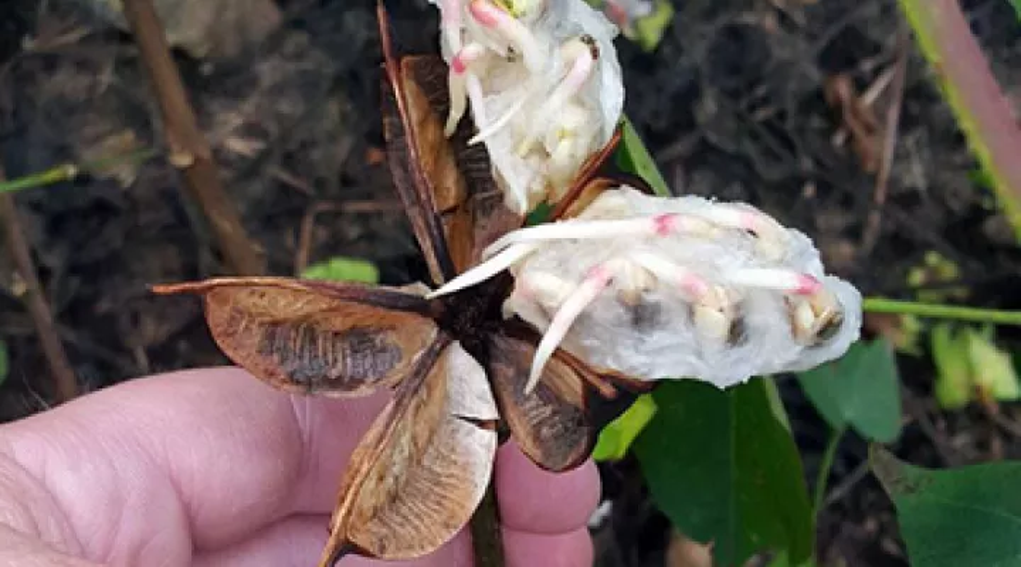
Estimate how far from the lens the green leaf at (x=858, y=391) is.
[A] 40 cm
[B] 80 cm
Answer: [A]
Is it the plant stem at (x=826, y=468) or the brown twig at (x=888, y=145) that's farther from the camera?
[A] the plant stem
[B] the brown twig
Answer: [B]
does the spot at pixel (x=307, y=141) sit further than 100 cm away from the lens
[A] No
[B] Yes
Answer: [A]
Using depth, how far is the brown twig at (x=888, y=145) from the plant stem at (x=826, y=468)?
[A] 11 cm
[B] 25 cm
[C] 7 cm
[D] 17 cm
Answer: [A]
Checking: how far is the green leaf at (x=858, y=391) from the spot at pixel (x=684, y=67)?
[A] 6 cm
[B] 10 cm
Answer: [B]
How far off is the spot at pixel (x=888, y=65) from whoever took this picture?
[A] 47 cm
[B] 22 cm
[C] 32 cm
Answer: [A]
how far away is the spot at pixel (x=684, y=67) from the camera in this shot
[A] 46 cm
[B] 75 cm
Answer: [A]
